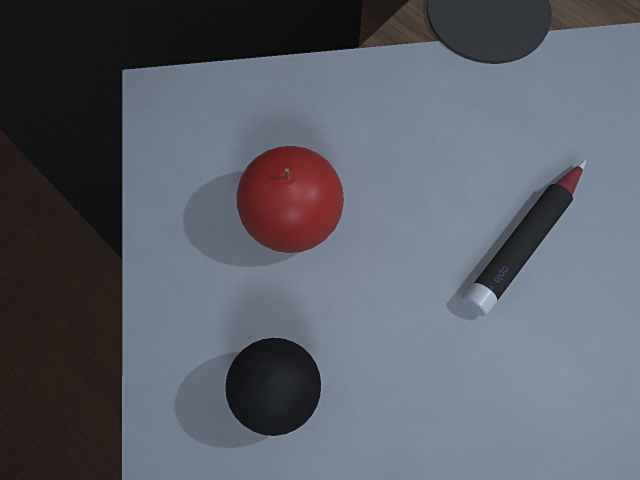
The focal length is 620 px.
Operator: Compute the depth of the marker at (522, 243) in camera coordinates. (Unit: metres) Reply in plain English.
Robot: Close to 0.412 metres.
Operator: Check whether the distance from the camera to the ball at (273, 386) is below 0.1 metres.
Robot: No.
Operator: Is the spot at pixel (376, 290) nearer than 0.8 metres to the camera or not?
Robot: Yes.
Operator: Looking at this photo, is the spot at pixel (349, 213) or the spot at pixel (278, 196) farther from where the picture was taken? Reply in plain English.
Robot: My answer is the spot at pixel (349, 213).
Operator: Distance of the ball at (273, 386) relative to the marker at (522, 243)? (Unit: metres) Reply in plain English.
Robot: Around 0.191 metres, point to point.
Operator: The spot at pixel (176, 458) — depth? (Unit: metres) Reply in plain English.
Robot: 0.384 metres.
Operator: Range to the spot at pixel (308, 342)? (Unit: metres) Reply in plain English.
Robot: Looks like 0.409 metres.
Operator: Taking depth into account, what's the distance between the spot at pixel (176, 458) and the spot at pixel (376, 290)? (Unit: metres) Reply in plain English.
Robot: Approximately 0.166 metres.
